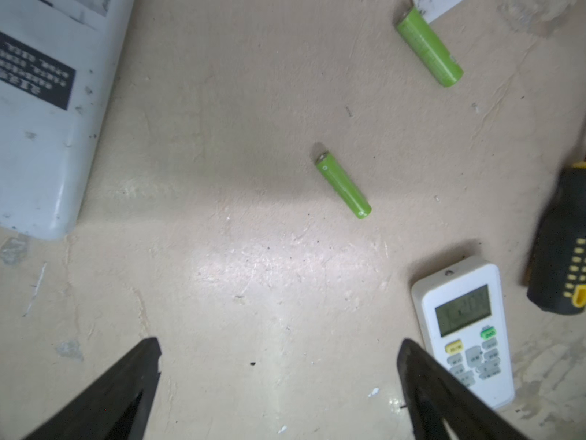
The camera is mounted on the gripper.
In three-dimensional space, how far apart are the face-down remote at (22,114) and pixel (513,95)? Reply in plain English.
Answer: The straight-line distance between the face-down remote at (22,114) and pixel (513,95) is 10.1 inches.
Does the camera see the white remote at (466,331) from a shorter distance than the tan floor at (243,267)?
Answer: no
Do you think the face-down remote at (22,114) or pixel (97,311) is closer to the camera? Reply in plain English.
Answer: Checking the face-down remote at (22,114) against pixel (97,311), the one with less depth is the face-down remote at (22,114).
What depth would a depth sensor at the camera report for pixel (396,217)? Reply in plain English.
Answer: In camera coordinates, pixel (396,217) has a depth of 6.5 inches.
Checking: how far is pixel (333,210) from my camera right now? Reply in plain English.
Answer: Seen from the camera, pixel (333,210) lies at a depth of 6.1 inches.
